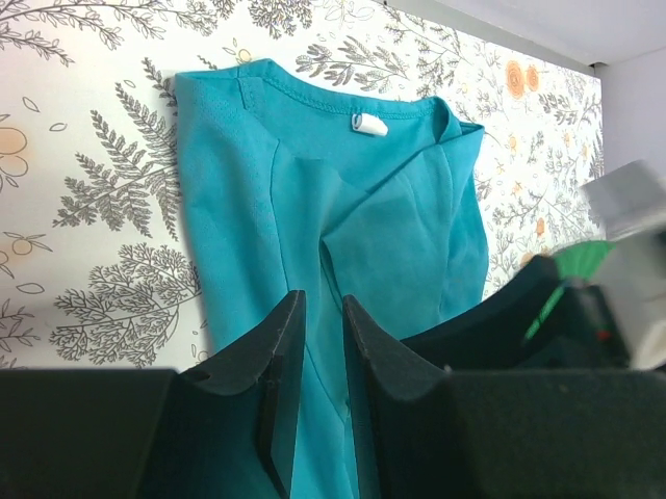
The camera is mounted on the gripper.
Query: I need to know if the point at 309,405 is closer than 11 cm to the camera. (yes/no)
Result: No
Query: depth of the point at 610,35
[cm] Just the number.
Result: 46.8
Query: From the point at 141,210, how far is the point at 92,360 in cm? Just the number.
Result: 7.2
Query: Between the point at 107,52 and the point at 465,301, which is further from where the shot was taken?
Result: point at 465,301
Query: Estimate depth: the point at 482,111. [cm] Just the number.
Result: 38.1
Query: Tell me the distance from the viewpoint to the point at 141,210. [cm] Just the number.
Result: 19.6
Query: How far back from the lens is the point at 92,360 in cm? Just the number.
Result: 18.4
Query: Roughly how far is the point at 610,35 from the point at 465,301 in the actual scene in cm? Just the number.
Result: 38.2
